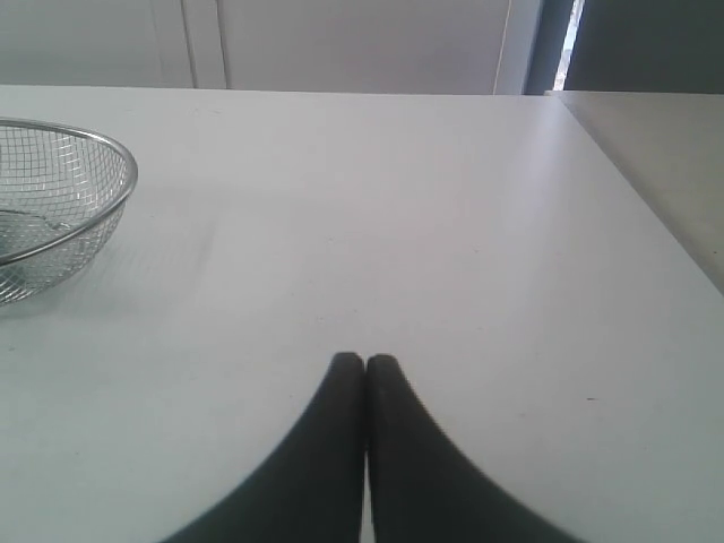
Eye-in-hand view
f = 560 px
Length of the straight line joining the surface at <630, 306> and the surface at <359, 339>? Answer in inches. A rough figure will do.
7
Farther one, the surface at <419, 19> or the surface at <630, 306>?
surface at <419, 19>
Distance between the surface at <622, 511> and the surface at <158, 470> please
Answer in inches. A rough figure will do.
9
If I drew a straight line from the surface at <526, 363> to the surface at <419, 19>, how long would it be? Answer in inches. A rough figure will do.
35
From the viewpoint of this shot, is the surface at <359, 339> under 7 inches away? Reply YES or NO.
NO.
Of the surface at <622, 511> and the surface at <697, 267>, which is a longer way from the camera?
surface at <697, 267>
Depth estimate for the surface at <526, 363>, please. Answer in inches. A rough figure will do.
13
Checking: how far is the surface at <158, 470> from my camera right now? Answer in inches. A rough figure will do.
11
